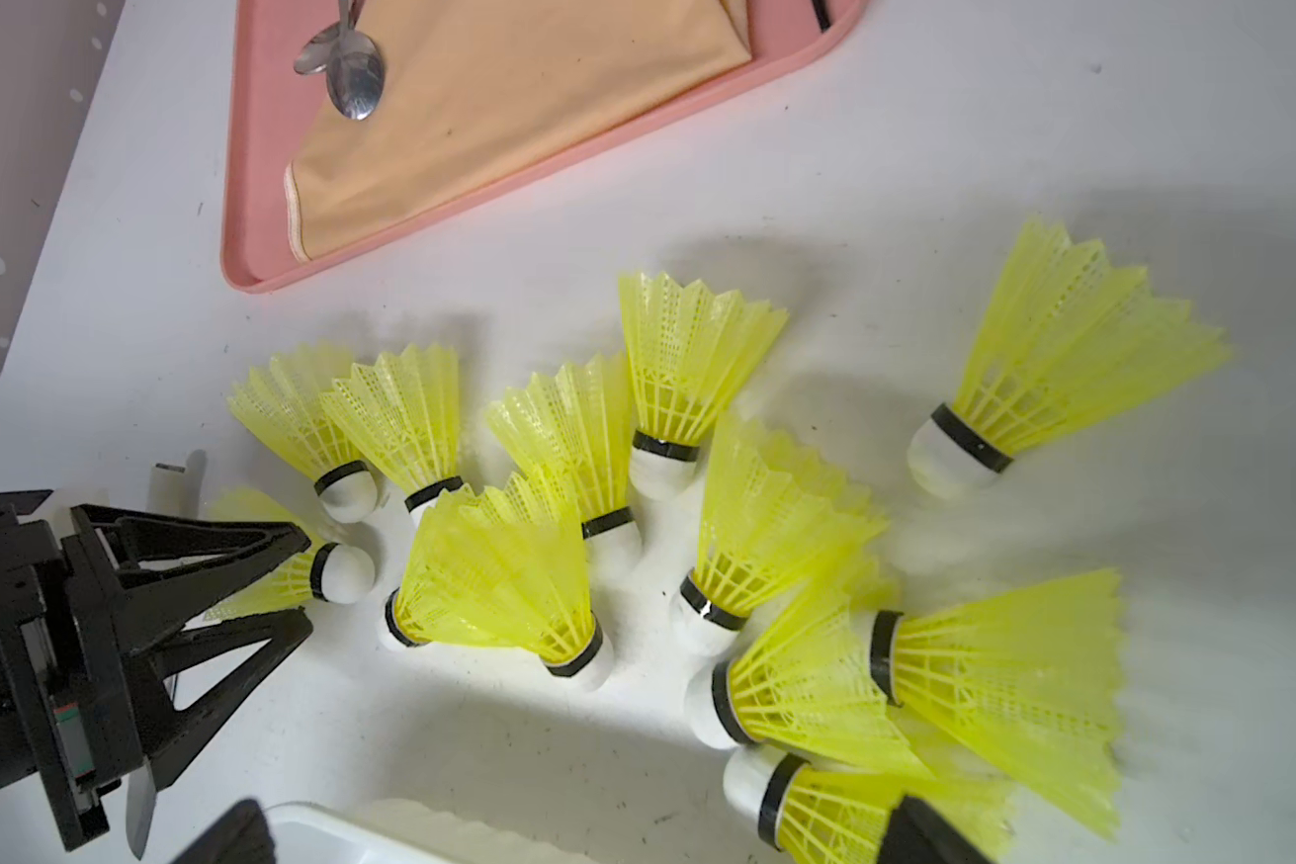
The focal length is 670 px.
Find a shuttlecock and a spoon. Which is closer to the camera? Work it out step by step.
Shuttlecock: at (1085, 346), depth ≈ 19.9 cm
Spoon: at (354, 74), depth ≈ 38.0 cm
Comparison: 19.9 < 38.0
Closer: shuttlecock
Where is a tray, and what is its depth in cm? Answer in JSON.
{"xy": [288, 4], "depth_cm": 45.3}
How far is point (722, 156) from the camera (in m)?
0.291
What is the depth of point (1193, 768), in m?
0.188
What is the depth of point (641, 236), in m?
0.300
